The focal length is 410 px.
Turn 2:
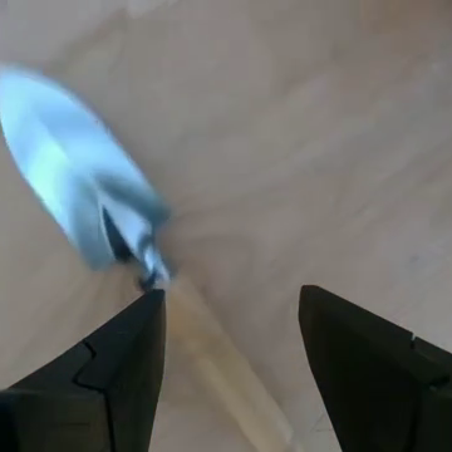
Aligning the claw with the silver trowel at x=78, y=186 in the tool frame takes 4.5 cm left and 2.6 cm up.
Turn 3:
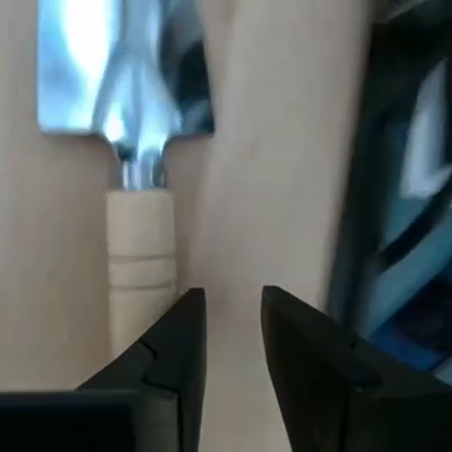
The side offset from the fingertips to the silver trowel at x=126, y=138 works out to 2.7 cm left.
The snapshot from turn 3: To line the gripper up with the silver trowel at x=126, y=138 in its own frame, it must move 4.2 cm up.
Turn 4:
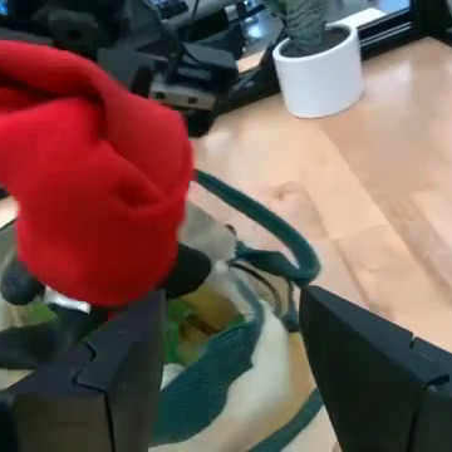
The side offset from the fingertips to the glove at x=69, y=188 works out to 4.5 cm left.
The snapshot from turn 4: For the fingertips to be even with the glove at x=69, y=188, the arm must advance 1.8 cm.
